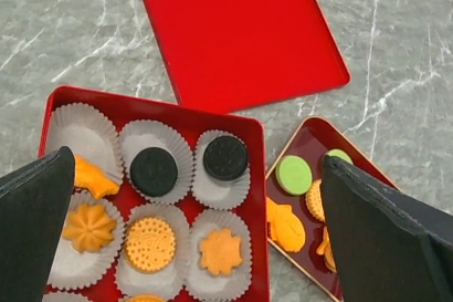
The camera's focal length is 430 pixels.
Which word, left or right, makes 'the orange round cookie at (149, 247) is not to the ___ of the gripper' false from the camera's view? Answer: Left.
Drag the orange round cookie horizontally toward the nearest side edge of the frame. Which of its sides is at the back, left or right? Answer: Right.
